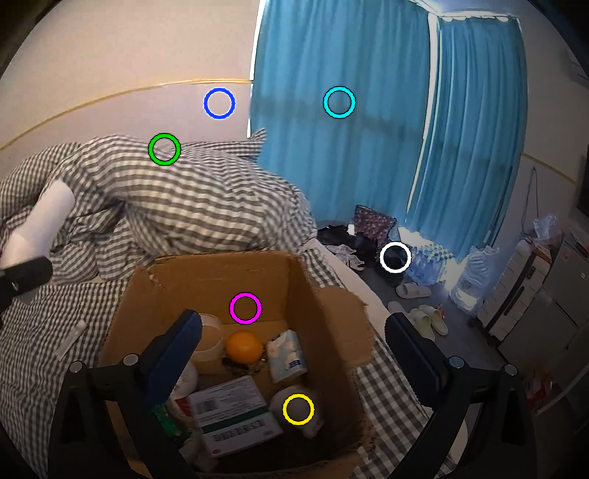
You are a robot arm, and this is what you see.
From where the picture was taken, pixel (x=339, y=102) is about 1.328 m away.
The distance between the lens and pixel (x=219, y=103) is 1.047 m.
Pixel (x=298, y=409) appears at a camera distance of 0.223 m.
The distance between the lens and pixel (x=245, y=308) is 0.374 m.
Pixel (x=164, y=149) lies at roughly 0.354 m from the camera.
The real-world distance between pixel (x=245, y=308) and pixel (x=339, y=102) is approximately 1.516 m.
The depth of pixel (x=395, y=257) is 1.604 m.
